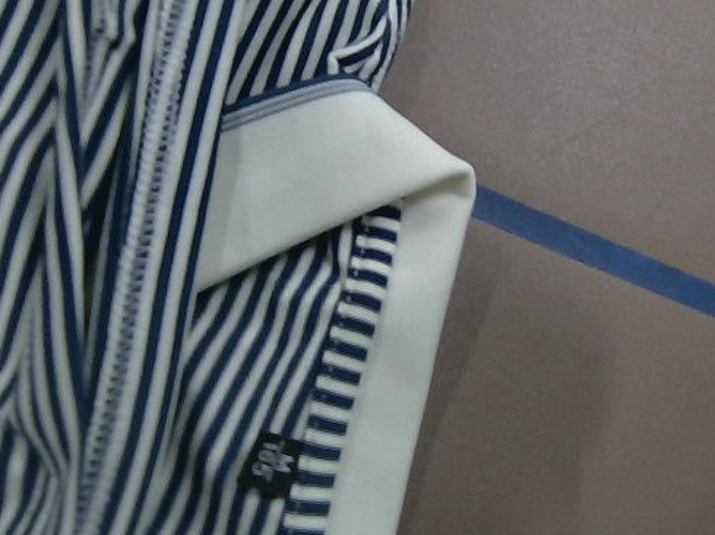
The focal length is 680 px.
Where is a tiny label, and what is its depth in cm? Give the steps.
Position in the image: (269, 471)
Edge pixels: (260, 492), (285, 437)
Apparent span = sqrt((285 - 260)**2 + (492 - 437)**2) = 60 px
Real span ~ 1.4 cm
Depth = focal length * real span / apparent span = 680 * 1.4 / 60 = 15.9 cm
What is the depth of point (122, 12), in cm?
16.7
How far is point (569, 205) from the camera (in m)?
0.205
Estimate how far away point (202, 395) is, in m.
0.165
